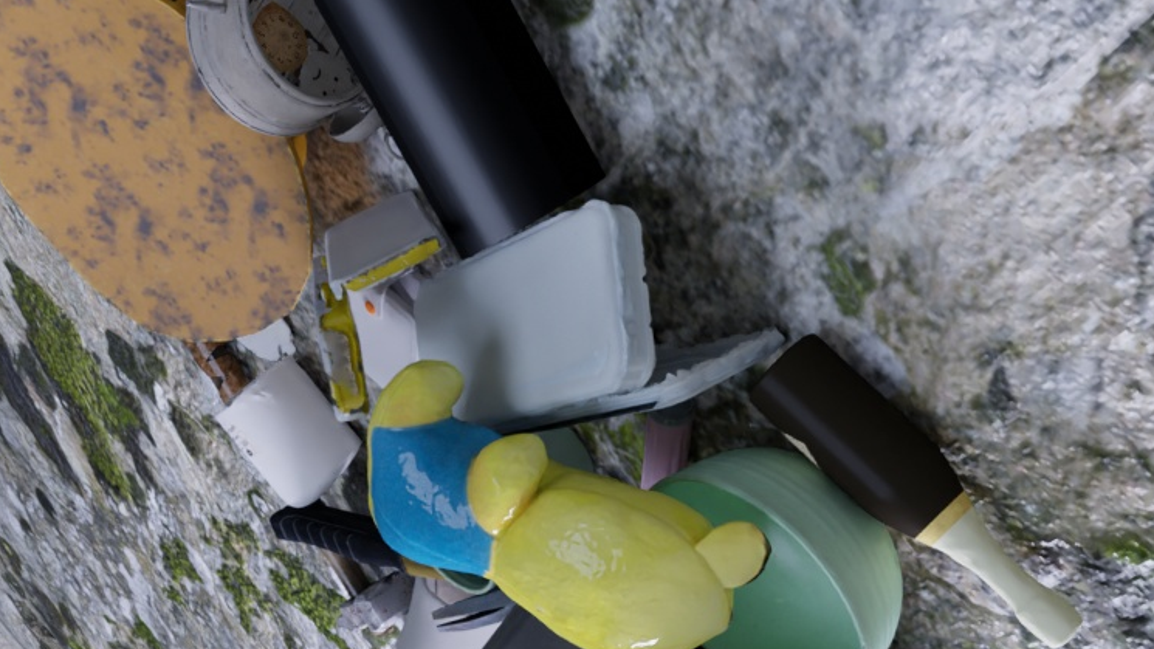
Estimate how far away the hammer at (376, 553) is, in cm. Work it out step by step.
Opposite edges: (292, 508), (487, 618)
Physical size parallel to the image plane ≈ 16.1 cm
Size in the image = √((487 − 292)² + (618 − 508)²) = 224 px
Focal length ≈ 1420 px
Distance from the camera = focal length × physical size / size in the image = 1420 × 16.1 / 224 = 102.1 cm
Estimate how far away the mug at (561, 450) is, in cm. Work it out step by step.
Opposite edges: (579, 434), (451, 584)
Physical size parallel to the image plane ≈ 12.3 cm
Size in the image = √((579 − 451)² + (584 − 434)²) = 197 px
Distance from the camera = focal length × physical size / size in the image = 1420 × 12.3 / 197 = 88.7 cm
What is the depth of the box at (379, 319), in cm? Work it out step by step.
Opposite edges: (347, 217), (363, 415)
Physical size parallel to the image plane ≈ 11.1 cm
Size in the image = √((363 − 347)² + (415 − 217)²) = 199 px
Distance from the camera = focal length × physical size / size in the image = 1420 × 11.1 / 199 = 79.2 cm
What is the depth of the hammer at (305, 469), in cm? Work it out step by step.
Opposite edges: (223, 342), (389, 629)
Physical size parallel to the image plane ≈ 28.3 cm
Size in the image = √((389 − 223)² + (629 − 342)²) = 332 px
Distance from the camera = focal length × physical size / size in the image = 1420 × 28.3 / 332 = 121.0 cm
